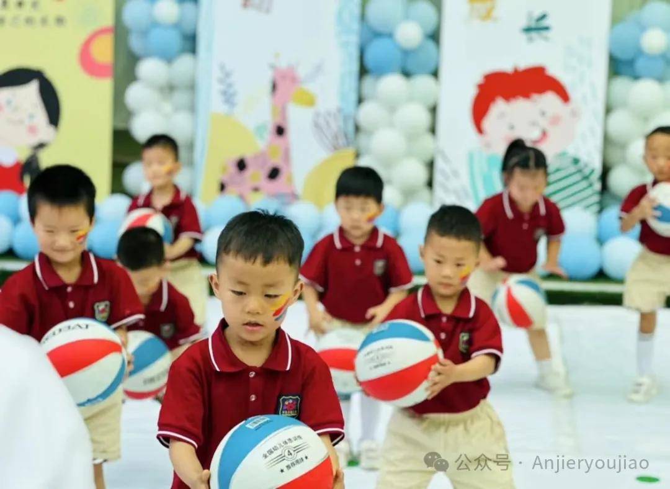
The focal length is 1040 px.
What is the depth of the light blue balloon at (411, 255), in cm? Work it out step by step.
Endpoints: (413, 234), (414, 274)
Real size ≈ 30.3 cm
Size in the image = √((414 - 413)² + (274 - 234)²) = 40 px
Distance from the camera = focal length · real size / size in the image = 1040 · 30.3 / 40 = 787.8 cm
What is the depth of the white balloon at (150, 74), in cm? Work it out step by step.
Endpoints: (134, 72), (169, 72)
Real size ≈ 27.4 cm
Size in the image = 169 - 134 = 35 px
Distance from the camera = focal length · real size / size in the image = 1040 · 27.4 / 35 = 814.2 cm
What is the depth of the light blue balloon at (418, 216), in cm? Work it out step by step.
Endpoints: (400, 210), (433, 210)
Real size ≈ 25.1 cm
Size in the image = 433 - 400 = 33 px
Distance from the camera = focal length · real size / size in the image = 1040 · 25.1 / 33 = 791.0 cm
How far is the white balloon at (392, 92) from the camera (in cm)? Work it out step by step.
Endpoints: (374, 90), (409, 90)
Real size ≈ 26.9 cm
Size in the image = 409 - 374 = 35 px
Distance from the camera = focal length · real size / size in the image = 1040 · 26.9 / 35 = 799.3 cm
